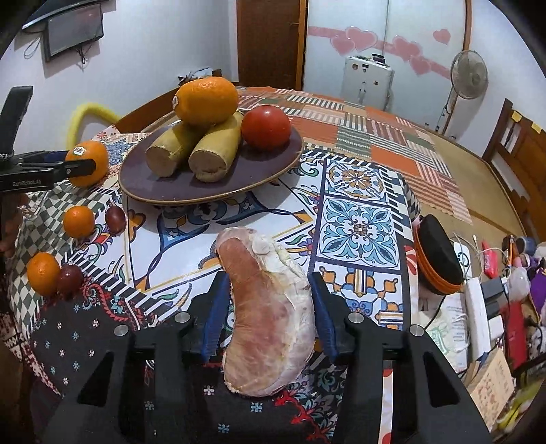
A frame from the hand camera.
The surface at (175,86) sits 58.7 inches from the camera.
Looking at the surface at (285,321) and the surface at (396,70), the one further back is the surface at (396,70).
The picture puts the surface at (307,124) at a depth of 28.3 inches.
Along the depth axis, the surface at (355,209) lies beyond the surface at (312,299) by 2.9 inches.
